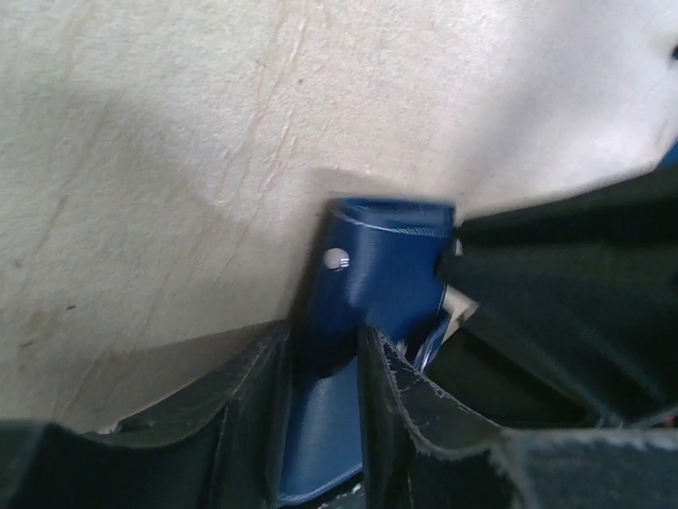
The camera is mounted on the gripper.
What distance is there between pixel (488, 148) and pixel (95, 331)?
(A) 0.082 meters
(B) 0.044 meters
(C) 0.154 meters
(C)
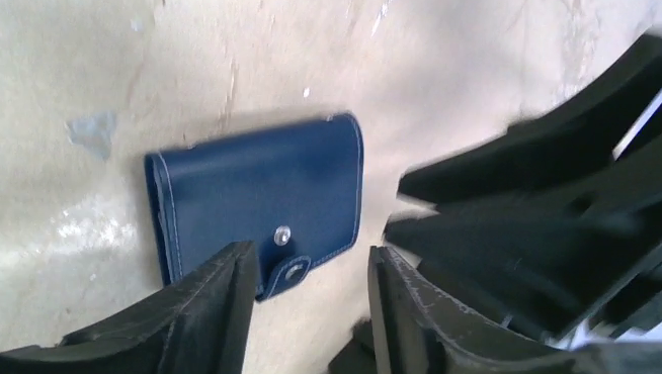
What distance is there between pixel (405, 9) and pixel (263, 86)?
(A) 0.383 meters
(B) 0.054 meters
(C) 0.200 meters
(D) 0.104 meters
(D)
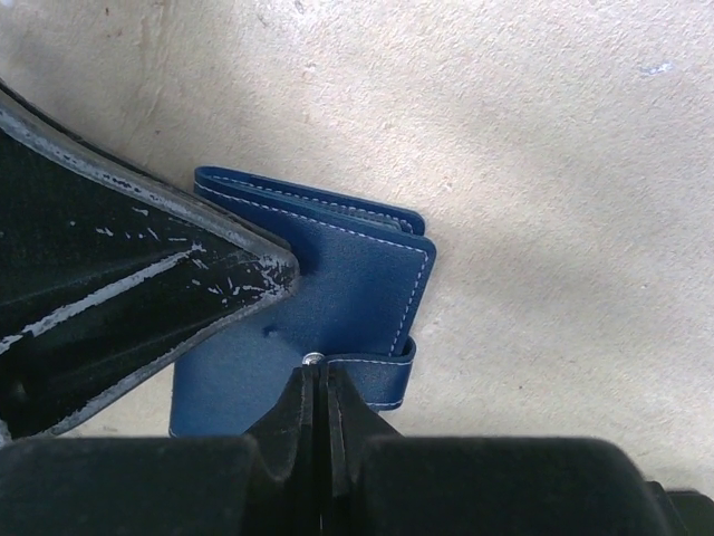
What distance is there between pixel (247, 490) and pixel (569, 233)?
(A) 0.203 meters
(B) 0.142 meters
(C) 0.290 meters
(B)
